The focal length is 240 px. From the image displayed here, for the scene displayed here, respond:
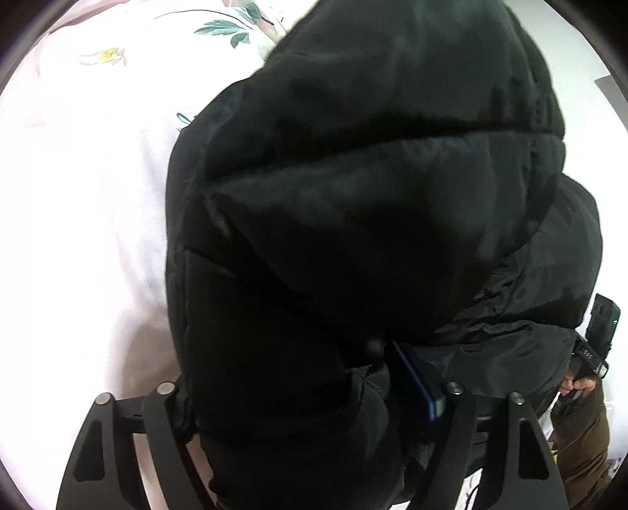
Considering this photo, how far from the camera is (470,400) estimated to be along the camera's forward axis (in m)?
0.062

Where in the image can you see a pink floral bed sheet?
[78,196]

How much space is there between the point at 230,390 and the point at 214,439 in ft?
0.079

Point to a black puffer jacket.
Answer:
[373, 235]

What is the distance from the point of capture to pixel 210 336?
64mm

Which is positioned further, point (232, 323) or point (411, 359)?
point (411, 359)

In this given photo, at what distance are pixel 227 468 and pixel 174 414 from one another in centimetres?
2.7

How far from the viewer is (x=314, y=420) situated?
72 mm

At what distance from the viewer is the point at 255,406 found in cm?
6.5

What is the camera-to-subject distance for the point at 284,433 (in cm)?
6.7

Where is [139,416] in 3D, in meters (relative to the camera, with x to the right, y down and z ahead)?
(-0.058, 0.048, 0.056)

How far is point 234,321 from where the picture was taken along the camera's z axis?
65mm

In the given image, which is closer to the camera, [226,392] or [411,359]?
[226,392]

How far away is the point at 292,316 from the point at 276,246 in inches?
0.86

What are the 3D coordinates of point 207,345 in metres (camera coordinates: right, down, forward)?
(-0.030, 0.021, 0.064)

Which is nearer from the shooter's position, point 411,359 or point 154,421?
point 154,421

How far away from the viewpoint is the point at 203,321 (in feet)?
0.211

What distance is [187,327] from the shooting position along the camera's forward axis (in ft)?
0.214

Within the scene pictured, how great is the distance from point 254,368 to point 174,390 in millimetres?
35
